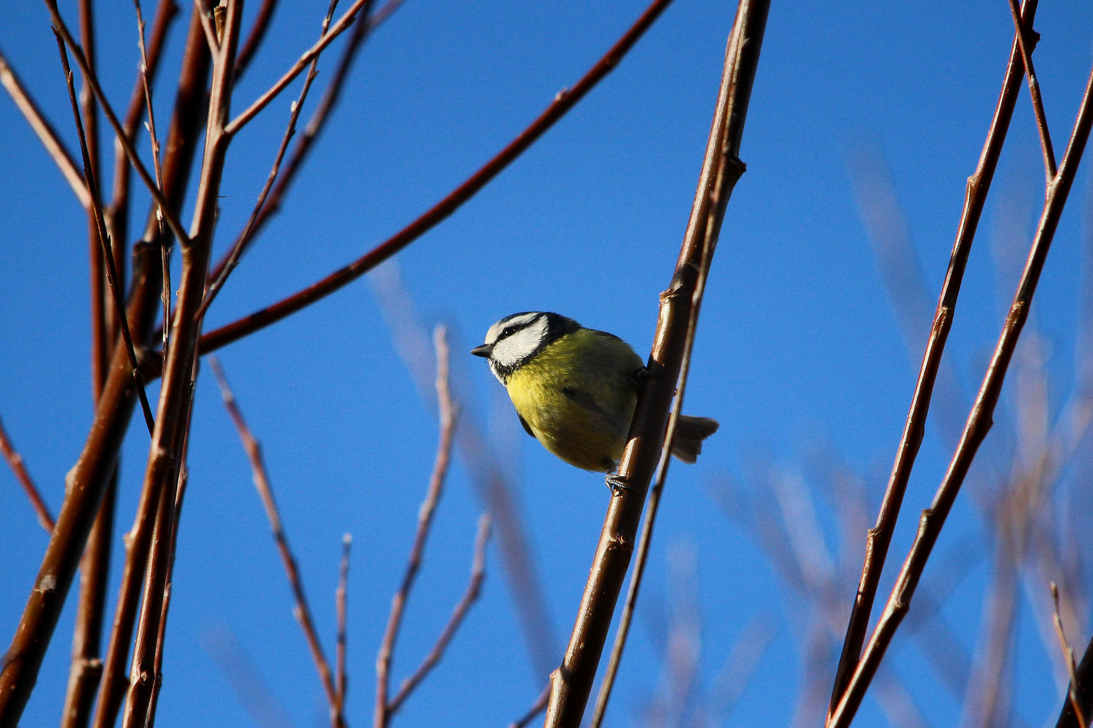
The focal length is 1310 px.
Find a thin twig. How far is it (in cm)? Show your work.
Pixel: (106, 242)
Opposite edges: (57, 33), (149, 432)
Span in the image = sqrt((149 - 57)^2 + (432 - 33)^2) = 409 px
Real span ≈ 15.0 cm
Distance = focal length * real span / span in the image = 1310 * 15.0 / 409 = 48.0 cm
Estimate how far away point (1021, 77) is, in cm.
51.2
